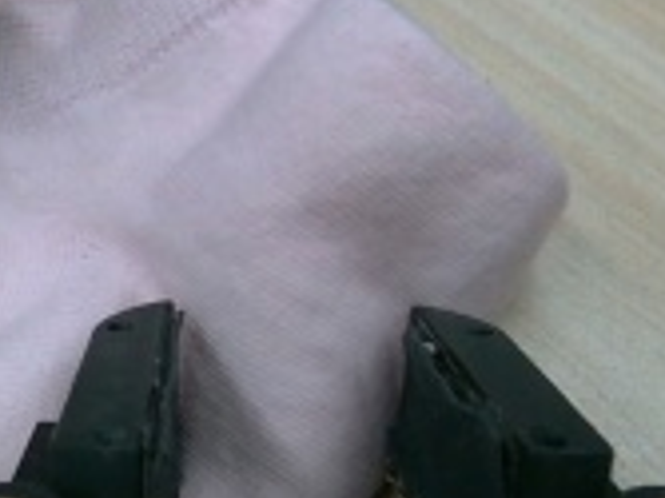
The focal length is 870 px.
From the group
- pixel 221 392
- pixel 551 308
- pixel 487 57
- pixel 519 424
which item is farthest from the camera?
pixel 487 57

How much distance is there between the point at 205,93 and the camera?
0.100 m

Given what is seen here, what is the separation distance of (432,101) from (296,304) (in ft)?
0.081

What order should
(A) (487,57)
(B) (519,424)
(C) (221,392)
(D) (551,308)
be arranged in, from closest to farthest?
1. (B) (519,424)
2. (C) (221,392)
3. (D) (551,308)
4. (A) (487,57)

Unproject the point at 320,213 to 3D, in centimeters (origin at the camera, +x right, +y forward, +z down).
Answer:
(-0.1, 9.1, -0.4)

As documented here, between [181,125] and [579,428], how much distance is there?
5.5 cm

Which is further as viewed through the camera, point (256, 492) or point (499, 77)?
point (499, 77)

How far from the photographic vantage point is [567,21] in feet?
0.485

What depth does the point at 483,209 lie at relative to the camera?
9.5 cm

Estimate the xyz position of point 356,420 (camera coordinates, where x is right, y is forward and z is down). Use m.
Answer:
(0.002, 0.091, 0.018)

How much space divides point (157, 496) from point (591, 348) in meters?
0.071

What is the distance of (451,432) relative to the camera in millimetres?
77

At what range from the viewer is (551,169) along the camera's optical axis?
9.5 cm

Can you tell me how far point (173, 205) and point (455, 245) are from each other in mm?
31

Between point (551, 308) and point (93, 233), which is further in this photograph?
point (551, 308)

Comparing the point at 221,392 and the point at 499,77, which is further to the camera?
the point at 499,77

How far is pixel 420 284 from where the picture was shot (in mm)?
96

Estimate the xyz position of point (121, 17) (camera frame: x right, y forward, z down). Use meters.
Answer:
(-0.025, 0.104, -0.028)

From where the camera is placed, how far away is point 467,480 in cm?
7.4

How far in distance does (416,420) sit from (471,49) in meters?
0.078

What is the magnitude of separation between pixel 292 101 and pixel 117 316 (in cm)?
2.9

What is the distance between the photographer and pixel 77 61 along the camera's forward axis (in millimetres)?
105

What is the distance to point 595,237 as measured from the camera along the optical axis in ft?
0.424
